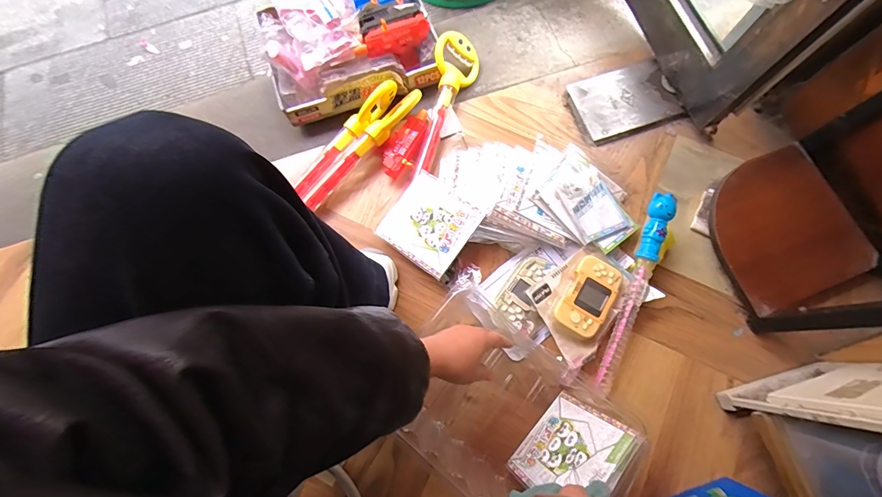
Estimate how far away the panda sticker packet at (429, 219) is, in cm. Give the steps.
Edges: (397, 200), (461, 250)
Physical span ≈ 14.0 cm
Span in pixels = √((461 − 397)² + (250 − 200)²) = 81 px
Focal length ≈ 380 px
Depth = focal length × physical span / span in pixels = 380 × 14.0 / 81 = 65.7 cm
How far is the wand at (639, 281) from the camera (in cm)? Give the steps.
Edges: (667, 193), (605, 393)
Physical span ≈ 33.5 cm
Span in pixels = √((667 − 605)² + (393 − 193)²) = 209 px
Depth = focal length × physical span / span in pixels = 380 × 33.5 / 209 = 60.9 cm
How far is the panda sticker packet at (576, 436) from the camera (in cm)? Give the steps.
Edges: (508, 459), (638, 459)
Physical span ≈ 17.5 cm
Span in pixels = 638 − 508 = 130 px
Depth = focal length × physical span / span in pixels = 380 × 17.5 / 130 = 51.2 cm
